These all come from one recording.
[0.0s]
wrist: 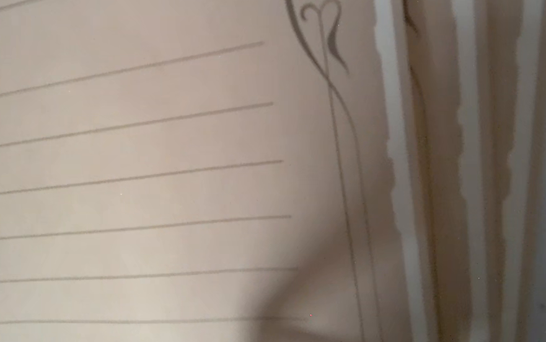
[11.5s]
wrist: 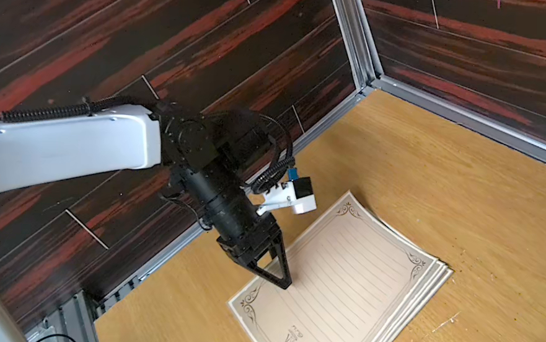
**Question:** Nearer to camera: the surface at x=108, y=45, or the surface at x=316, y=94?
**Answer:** the surface at x=108, y=45

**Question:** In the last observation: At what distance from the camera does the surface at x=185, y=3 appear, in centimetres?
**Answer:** 72.5 cm

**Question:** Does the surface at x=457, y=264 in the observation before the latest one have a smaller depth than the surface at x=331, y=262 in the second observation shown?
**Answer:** yep

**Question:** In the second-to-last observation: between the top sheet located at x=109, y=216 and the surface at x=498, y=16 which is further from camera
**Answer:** the top sheet located at x=109, y=216

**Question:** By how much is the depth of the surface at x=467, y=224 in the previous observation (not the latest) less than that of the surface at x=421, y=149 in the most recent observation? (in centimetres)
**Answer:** 64.9 cm

